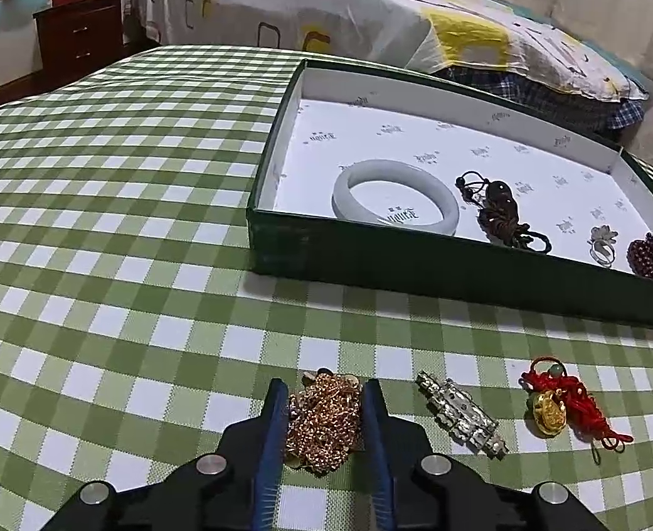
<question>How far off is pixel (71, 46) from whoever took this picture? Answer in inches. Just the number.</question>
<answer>54.9</answer>
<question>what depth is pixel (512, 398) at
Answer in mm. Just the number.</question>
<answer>137</answer>
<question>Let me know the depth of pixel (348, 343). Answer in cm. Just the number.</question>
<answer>14.7</answer>
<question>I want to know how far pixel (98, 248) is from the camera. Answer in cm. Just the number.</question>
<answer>16.4</answer>
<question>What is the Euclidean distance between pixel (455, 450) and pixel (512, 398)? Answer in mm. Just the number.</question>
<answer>36</answer>
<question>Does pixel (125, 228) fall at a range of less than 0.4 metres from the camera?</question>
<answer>Yes</answer>
